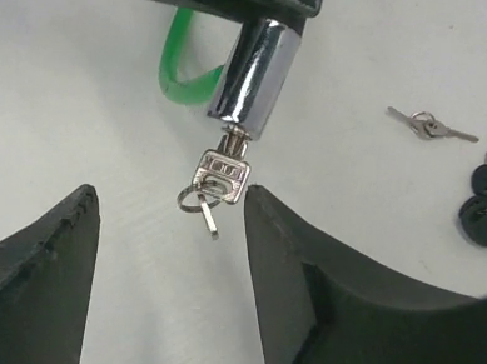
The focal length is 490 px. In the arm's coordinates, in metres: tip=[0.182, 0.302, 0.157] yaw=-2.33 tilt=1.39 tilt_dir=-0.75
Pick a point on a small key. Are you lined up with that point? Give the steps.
Small key: at (482, 219)
Spot straight below the gripper: (188, 294)
Error right in the image ≈ 0.166 m
Error up in the image ≈ 0.036 m
Image right, in the arm's axes = (cos(yaw), sin(yaw)) = (cos(-2.33), sin(-2.33)) = (-0.688, -0.725)
Image up, in the arm's axes = (-sin(yaw), cos(yaw)) = (0.725, -0.688)
Move = error right × image right + error up × image up = 0.166 × (-0.688, -0.725) + 0.036 × (0.725, -0.688) = (-0.088, -0.145) m
Target = tip + move = (0.182, 0.302) + (-0.088, -0.145) = (0.094, 0.157) m
Length of the move = √((-0.088)² + (-0.145)²) = 0.170 m
Lined up (within 0.02 m)? 0.170 ≥ 0.02, so no
